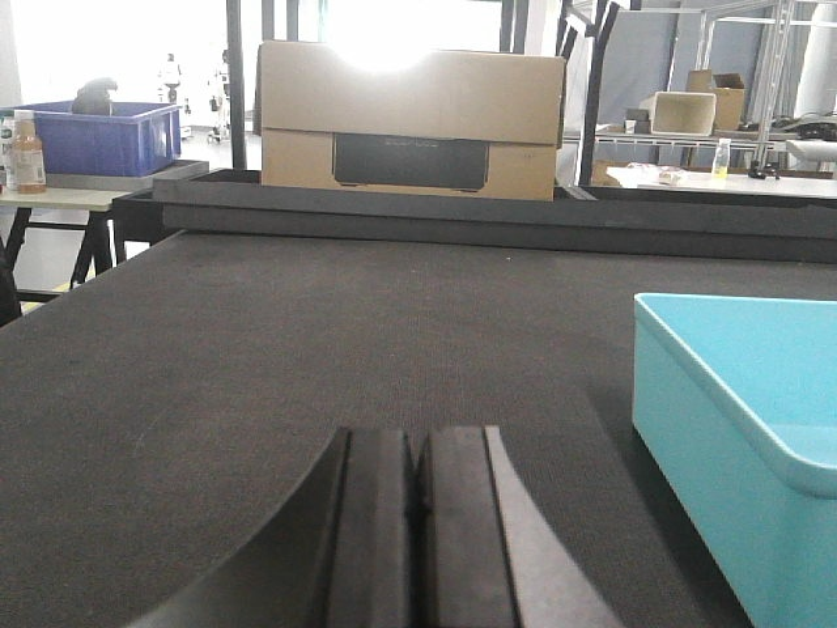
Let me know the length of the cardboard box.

45.9 cm

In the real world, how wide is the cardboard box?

20.0 cm

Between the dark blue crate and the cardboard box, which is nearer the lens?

the cardboard box

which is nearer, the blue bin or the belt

the blue bin

